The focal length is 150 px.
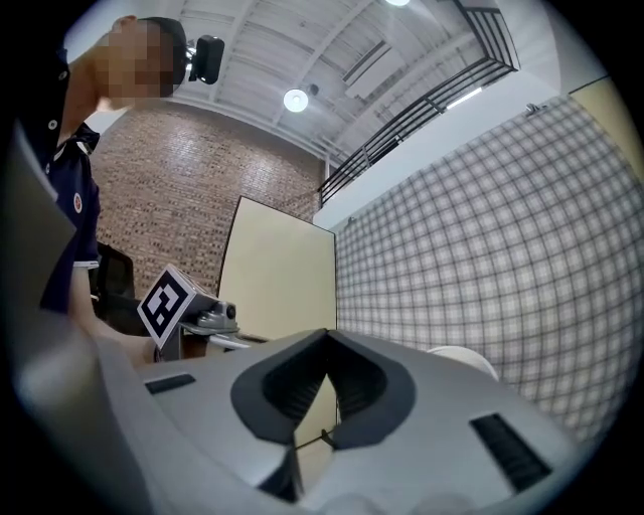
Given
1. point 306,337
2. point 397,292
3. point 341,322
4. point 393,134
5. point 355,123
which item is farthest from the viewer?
point 355,123

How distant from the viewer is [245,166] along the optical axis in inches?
97.87

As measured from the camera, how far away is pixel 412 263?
2.183 ft

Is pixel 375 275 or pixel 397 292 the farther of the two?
pixel 375 275

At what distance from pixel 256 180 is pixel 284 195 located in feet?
2.020

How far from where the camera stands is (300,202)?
3067 mm

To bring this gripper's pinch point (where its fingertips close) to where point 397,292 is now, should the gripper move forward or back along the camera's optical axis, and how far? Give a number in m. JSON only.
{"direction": "forward", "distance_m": 0.598}

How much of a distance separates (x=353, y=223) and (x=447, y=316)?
86.0 cm

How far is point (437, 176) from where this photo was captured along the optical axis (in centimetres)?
58.6

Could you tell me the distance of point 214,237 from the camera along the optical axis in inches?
76.51

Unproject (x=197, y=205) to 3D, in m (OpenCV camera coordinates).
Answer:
(-1.905, -0.759, 1.864)

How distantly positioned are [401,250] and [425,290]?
0.230 m

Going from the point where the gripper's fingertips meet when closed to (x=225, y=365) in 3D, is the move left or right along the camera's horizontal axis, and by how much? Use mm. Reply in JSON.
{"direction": "left", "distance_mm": 37}

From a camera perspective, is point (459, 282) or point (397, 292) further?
point (397, 292)

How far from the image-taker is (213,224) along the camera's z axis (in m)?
1.970

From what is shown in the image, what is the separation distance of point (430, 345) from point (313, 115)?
4.575 meters

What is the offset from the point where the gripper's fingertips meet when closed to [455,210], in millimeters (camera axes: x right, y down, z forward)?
(561, -242, 400)

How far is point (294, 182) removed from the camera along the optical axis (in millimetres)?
3106

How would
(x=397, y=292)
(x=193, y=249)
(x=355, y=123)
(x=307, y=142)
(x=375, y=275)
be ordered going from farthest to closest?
(x=307, y=142)
(x=355, y=123)
(x=193, y=249)
(x=375, y=275)
(x=397, y=292)

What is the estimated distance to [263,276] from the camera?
858mm

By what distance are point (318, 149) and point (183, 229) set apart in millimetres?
3682

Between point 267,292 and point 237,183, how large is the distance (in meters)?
2.409

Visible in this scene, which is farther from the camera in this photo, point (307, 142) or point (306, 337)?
point (307, 142)

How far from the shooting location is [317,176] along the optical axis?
362.6 centimetres

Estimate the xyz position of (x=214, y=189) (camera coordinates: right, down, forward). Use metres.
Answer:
(-1.774, -1.082, 2.068)

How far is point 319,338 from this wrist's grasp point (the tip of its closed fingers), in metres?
0.016

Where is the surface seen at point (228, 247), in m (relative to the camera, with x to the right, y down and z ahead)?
(-0.530, -0.043, 0.775)
